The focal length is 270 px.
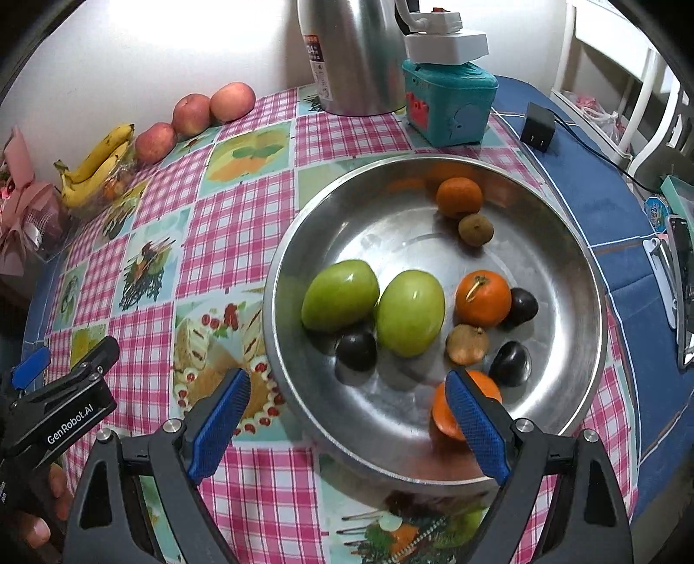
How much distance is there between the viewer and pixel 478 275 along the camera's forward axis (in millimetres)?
144

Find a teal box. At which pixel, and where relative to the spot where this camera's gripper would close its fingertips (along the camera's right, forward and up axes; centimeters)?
(449,106), offset (9.1, 5.0, 20.9)

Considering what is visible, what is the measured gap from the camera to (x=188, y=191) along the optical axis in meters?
0.264

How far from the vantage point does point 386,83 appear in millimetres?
233

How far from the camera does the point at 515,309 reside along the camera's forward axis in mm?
143

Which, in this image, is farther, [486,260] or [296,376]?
[486,260]

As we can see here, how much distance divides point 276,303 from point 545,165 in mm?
309

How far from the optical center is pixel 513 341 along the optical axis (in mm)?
139

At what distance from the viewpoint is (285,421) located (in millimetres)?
157

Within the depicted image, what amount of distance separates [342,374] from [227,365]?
3.41 inches

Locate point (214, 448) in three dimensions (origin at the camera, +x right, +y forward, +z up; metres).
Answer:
(-0.042, 0.068, -0.049)

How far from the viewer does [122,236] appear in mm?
266

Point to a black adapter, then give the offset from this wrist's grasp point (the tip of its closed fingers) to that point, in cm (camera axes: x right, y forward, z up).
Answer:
(538,126), offset (21.4, 6.2, 23.0)

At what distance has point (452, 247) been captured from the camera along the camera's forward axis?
186 millimetres

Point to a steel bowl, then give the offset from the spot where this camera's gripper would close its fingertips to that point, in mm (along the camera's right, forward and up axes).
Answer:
(559, 243), offset (160, 21, 78)

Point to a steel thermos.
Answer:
(351, 56)

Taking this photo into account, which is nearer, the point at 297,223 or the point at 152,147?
the point at 297,223

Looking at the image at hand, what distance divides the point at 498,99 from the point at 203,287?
0.463m

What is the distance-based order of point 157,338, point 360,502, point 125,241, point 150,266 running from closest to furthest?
point 360,502 → point 157,338 → point 150,266 → point 125,241

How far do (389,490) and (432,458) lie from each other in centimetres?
3.4

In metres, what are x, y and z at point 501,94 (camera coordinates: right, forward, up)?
(0.247, 0.275, 0.324)
